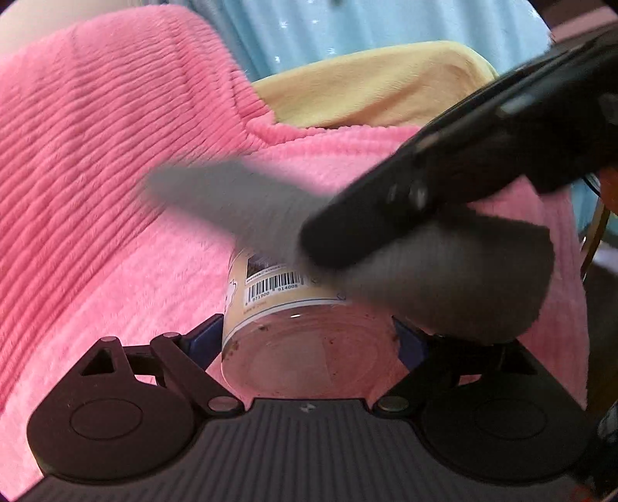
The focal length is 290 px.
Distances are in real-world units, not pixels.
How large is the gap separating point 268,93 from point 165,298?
449mm

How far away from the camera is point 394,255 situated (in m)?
0.073

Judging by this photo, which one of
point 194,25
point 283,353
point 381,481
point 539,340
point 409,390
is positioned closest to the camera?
point 381,481

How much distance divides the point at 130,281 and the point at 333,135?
35.9cm

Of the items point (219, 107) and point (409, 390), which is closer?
point (409, 390)

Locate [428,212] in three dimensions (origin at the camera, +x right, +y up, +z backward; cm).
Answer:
(2.8, 1.0, -6.6)

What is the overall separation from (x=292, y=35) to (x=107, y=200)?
0.502 m

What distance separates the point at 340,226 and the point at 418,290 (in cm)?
2.6

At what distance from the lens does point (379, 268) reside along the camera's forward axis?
75mm

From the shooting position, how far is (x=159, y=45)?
1.229ft

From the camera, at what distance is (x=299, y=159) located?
0.440 meters

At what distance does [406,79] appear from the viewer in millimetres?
395

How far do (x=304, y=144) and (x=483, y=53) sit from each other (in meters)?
0.416

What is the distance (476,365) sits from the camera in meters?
0.077

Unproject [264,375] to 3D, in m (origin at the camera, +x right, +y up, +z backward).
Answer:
(-0.018, -0.047, -0.104)

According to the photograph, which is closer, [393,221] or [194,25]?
[393,221]

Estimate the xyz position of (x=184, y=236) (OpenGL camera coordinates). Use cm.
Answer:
(-16.1, 2.3, -34.7)

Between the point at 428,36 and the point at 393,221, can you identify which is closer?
the point at 393,221

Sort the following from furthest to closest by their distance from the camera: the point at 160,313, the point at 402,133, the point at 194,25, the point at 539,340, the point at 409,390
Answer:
the point at 194,25 > the point at 402,133 > the point at 160,313 > the point at 539,340 > the point at 409,390

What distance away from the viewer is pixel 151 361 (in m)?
0.083

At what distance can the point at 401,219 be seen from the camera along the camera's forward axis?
68 millimetres

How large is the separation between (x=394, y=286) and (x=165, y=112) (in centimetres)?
50.2

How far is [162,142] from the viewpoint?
41.4 cm
